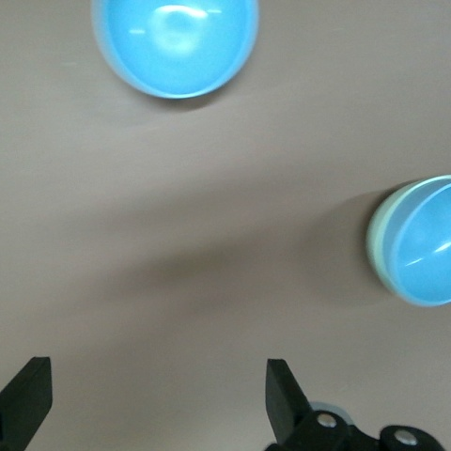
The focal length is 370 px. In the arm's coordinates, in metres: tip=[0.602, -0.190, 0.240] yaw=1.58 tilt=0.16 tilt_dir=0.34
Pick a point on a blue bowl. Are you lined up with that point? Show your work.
Blue bowl: pixel (178, 49)
Going straight down, the gripper lands at: (161, 232)
Offset right in the image: about 0.024 m
Offset up in the image: about 0.187 m
Image right, in the arm's axes = (cos(yaw), sin(yaw)) = (cos(1.58), sin(1.58)) = (-0.009, 1.000)
Image up, in the arm's axes = (-sin(yaw), cos(yaw)) = (-1.000, -0.009)
Move = offset right * image right + offset up * image up = 0.024 * (-0.009, 1.000) + 0.187 * (-1.000, -0.009) = (-0.187, 0.022) m
New position = tip + move = (0.602, -0.190) + (-0.187, 0.022) = (0.415, -0.168) m
Distance to move = sqrt((-0.187)^2 + 0.022^2) = 0.188 m
Lined up (within 0.02 m)? 0.188 >= 0.02, so no
